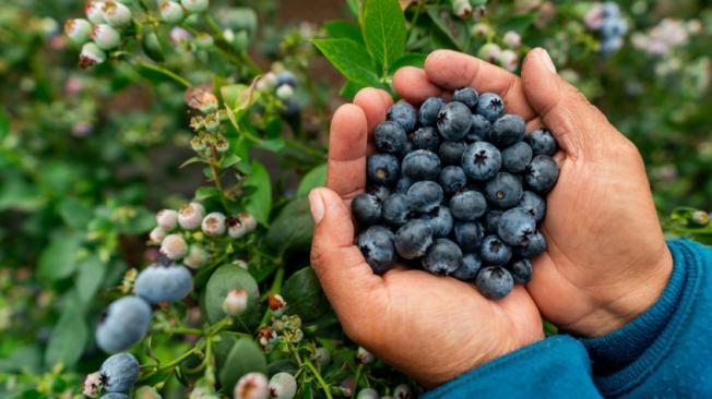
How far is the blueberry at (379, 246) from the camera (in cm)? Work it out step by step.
Edge pixels: (376, 225), (376, 273)
Physical size ≈ 2.1 cm
Apparent size = 273 - 225 = 48 px
Focal length ≈ 740 px
Distance = focal length · physical size / apparent size = 740 · 2.1 / 48 = 32.4 cm
